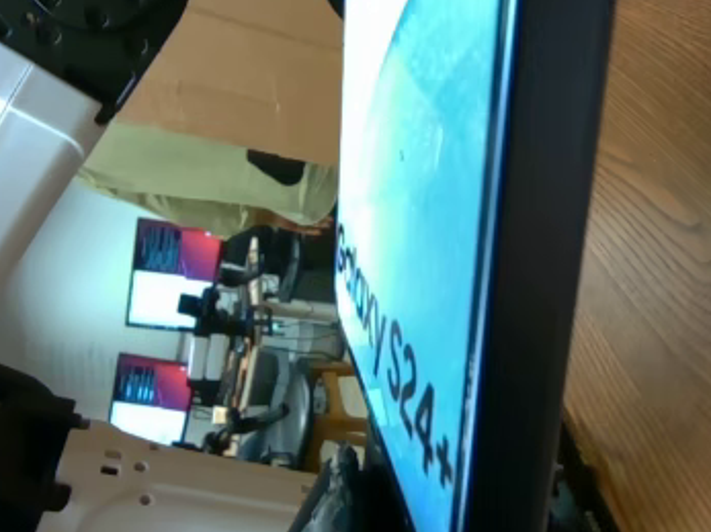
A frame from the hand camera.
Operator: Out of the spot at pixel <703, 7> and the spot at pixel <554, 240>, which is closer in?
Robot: The nearer one is the spot at pixel <554, 240>.
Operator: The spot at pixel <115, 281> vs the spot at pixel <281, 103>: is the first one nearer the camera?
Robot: no
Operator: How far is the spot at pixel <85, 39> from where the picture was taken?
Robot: Somewhere near 221 mm.
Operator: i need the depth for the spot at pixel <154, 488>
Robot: It's roughly 342 mm from the lens.
